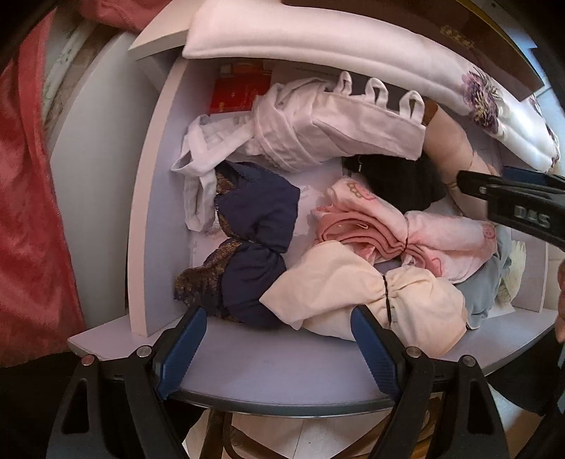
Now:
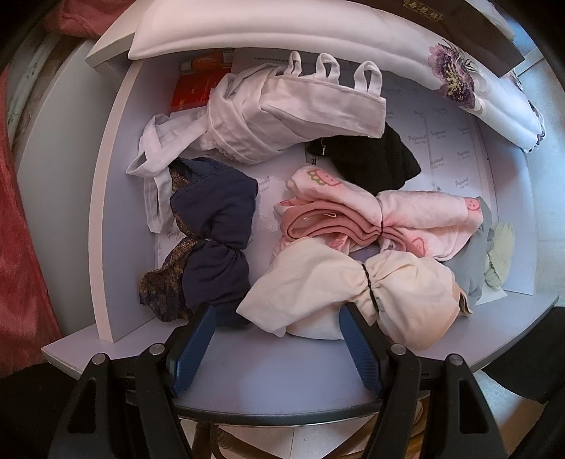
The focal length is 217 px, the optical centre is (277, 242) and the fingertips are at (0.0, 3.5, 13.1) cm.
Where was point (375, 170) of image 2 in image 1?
[405, 190]
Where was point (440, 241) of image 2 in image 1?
[455, 264]
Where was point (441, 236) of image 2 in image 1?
[457, 259]
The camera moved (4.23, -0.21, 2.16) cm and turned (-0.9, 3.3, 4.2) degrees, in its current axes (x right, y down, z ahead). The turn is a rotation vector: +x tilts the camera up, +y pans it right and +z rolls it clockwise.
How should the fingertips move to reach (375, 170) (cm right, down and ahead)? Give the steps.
In image 1: (405, 190)
Lens distortion: too large to triangulate
Estimated depth ~ 15.8 cm
Right of the camera ~ 8.0 cm
Down from the camera ~ -5.9 cm
From the fingertips = (right, down, depth) - fingertips = (8.0, -5.9, 15.8) - (0.0, 3.5, 13.1) = (8.0, -9.4, 2.7) cm
Between the fingers? no
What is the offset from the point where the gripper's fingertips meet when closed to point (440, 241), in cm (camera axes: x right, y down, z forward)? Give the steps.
In image 1: (455, 264)
Lens distortion: too large to triangulate
Estimated depth ~ 15.2 cm
Right of the camera ~ 14.3 cm
Down from the camera ~ -0.1 cm
From the fingertips = (right, down, depth) - fingertips = (14.3, -0.1, 15.2) - (0.0, 3.5, 13.1) = (14.3, -3.6, 2.1) cm
Between the fingers? no
